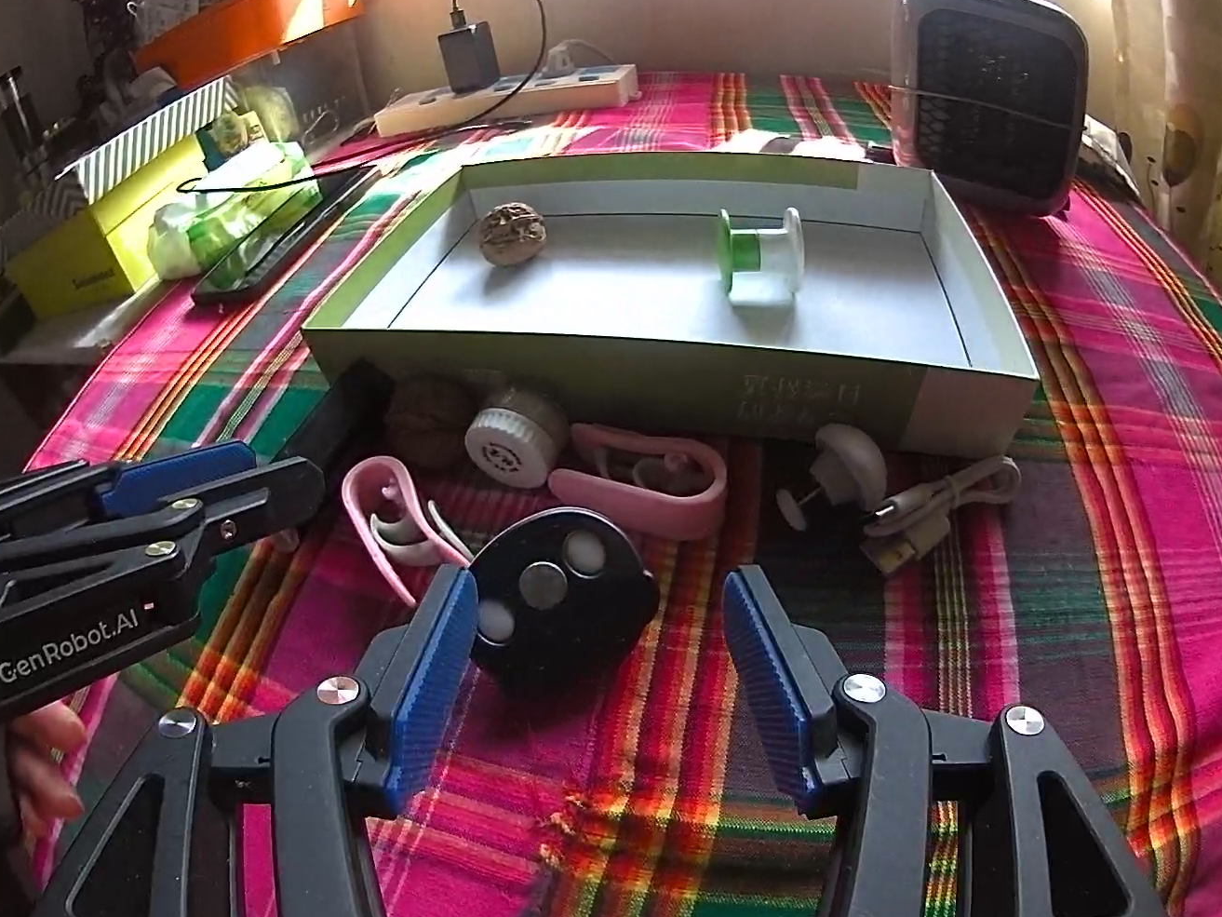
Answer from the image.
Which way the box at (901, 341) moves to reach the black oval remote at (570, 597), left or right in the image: left.
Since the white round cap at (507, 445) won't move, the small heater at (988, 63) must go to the left in the image to meet it.
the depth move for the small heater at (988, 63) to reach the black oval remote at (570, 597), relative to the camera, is closer
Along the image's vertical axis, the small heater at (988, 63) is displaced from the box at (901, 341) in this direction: up.
